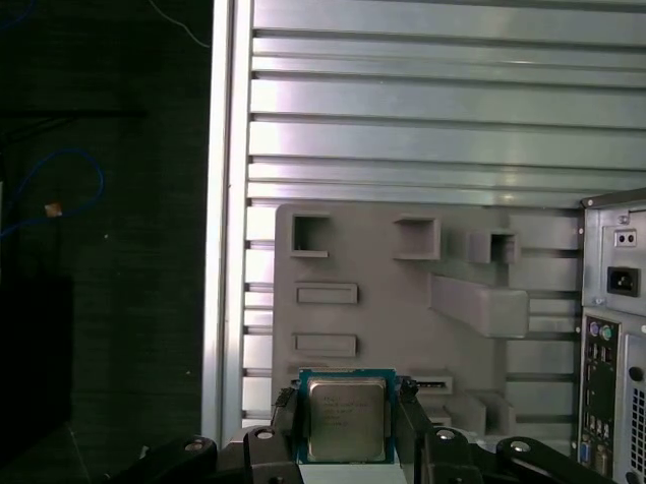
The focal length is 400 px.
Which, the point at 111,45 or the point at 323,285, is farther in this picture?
the point at 111,45

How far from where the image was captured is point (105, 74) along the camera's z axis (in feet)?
4.009

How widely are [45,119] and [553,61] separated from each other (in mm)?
1354

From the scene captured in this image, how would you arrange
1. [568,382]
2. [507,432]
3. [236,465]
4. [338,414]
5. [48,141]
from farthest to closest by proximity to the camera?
[48,141]
[568,382]
[507,432]
[338,414]
[236,465]

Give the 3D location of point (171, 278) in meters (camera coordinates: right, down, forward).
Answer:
(-0.458, 0.109, 1.214)

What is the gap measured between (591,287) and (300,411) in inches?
13.49

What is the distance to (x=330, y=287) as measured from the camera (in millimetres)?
362

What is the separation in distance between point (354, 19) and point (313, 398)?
0.357 meters

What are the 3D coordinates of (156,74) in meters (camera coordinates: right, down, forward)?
(-0.506, -0.508, 1.220)

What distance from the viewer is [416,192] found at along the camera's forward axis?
38.3 cm

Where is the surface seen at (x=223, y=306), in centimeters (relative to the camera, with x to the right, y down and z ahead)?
(-9.4, 6.1, 38.0)

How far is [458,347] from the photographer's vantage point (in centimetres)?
37.4

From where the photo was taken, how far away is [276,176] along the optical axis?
38.1 cm

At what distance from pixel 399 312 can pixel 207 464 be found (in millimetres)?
290

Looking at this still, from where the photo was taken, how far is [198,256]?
1.217 meters

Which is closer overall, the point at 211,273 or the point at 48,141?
the point at 211,273

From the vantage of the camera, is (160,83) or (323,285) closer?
(323,285)

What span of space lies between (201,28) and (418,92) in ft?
3.541

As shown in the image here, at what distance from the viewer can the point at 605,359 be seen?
34.2cm

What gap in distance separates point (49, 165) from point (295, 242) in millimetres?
1214

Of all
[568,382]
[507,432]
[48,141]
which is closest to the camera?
[507,432]

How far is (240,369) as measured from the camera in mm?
377

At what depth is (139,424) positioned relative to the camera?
3.970 ft
